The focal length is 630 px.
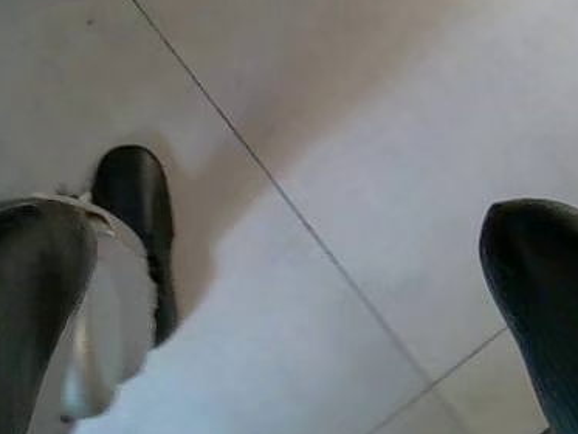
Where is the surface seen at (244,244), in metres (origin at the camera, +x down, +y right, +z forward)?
(0.027, -0.046, 0.639)

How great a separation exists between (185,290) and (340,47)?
29.1cm

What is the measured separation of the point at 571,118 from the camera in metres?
0.649

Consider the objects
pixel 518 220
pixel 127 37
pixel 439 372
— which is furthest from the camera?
pixel 439 372

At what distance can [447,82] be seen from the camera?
62.5 cm

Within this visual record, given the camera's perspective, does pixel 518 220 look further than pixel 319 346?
No

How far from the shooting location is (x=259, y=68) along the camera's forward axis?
0.607m

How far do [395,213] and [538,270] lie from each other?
561 mm

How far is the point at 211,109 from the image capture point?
61.1cm

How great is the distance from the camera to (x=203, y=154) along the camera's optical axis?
0.619 m

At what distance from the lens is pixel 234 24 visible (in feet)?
1.959

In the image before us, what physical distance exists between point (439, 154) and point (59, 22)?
0.400m

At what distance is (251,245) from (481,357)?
26.6 cm

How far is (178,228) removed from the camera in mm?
632

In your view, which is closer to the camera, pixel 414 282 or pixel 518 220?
pixel 518 220

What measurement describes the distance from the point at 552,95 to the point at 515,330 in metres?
0.608

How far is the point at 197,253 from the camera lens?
2.089 ft

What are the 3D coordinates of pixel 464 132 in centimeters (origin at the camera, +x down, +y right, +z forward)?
(-8.6, 17.7, 63.5)

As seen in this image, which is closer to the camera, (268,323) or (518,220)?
(518,220)

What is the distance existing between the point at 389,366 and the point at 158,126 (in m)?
0.342

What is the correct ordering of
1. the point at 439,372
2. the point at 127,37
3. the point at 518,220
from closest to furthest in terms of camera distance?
the point at 518,220 → the point at 127,37 → the point at 439,372

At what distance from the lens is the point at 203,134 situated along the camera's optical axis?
2.017ft

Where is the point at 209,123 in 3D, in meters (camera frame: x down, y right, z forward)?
(-0.093, -0.079, 0.613)
